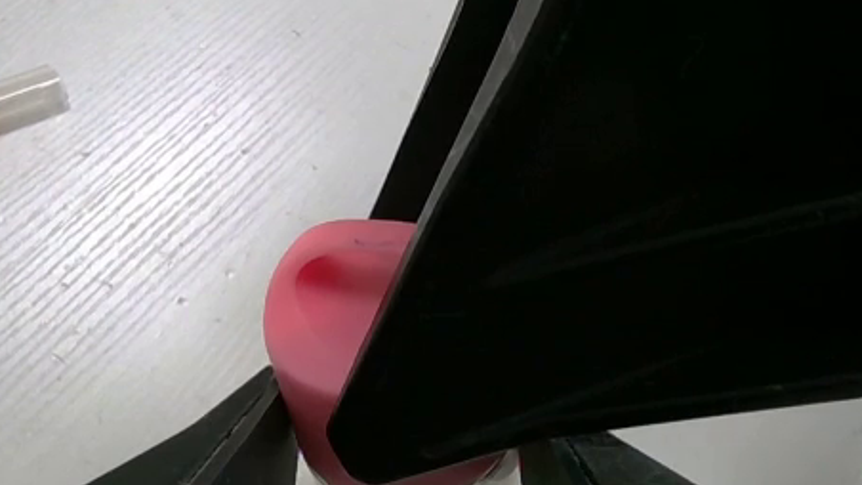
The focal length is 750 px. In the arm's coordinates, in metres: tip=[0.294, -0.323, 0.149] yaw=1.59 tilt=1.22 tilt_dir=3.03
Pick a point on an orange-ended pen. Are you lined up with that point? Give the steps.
Orange-ended pen: pixel (10, 104)
Spot straight below the gripper: (409, 386)
Gap right in the image ≈ -0.111 m
Gap up in the image ≈ 0.118 m
Image right, in the arm's axes = (cos(yaw), sin(yaw)) = (cos(1.59), sin(1.59)) = (-0.019, 1.000)
Image up, in the arm's axes = (-sin(yaw), cos(yaw)) = (-1.000, -0.019)
Move = gap right * image right + gap up * image up = -0.111 * (-0.019, 1.000) + 0.118 * (-1.000, -0.019) = (-0.116, -0.113) m
Target = tip + move = (0.294, -0.323) + (-0.116, -0.113) = (0.178, -0.436) m
Length of the move = sqrt((-0.116)^2 + (-0.113)^2) = 0.162 m
Lined up (within 0.02 m)? 0.162 >= 0.02, so no
